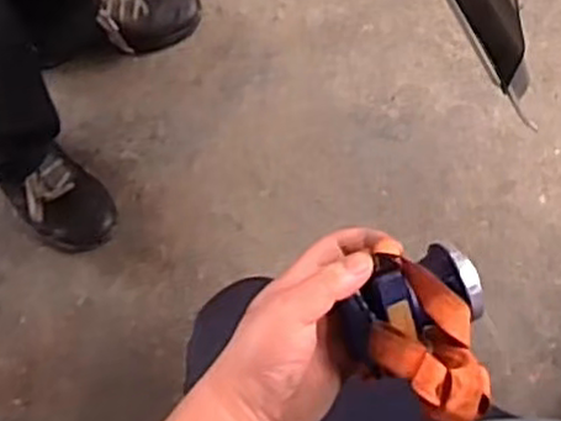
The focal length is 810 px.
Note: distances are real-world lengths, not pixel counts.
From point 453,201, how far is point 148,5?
0.49 m

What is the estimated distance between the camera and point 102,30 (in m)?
1.09

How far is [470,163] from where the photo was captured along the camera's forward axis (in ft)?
3.45

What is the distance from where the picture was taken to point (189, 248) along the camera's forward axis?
1.07 metres

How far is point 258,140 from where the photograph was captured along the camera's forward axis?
1.10m

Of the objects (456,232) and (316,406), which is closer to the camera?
(316,406)

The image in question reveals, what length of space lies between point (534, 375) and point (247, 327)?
0.58 m

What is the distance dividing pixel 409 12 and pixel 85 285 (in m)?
0.56

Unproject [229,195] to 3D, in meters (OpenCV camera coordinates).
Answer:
(-0.064, -0.021, 1.083)

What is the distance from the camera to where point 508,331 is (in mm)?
983

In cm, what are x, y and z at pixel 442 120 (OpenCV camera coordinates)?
(21.7, -12.0, 107.1)

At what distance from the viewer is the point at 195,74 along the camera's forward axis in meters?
1.14

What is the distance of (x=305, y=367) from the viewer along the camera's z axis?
511mm

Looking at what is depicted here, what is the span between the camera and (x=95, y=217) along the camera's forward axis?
1.06m

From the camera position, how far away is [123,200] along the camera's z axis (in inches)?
42.46

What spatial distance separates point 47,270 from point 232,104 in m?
0.31

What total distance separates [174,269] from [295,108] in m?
0.26

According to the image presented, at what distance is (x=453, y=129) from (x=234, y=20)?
0.35 metres

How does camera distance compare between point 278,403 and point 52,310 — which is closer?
point 278,403

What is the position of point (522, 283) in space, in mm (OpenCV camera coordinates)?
(302, 92, 999)
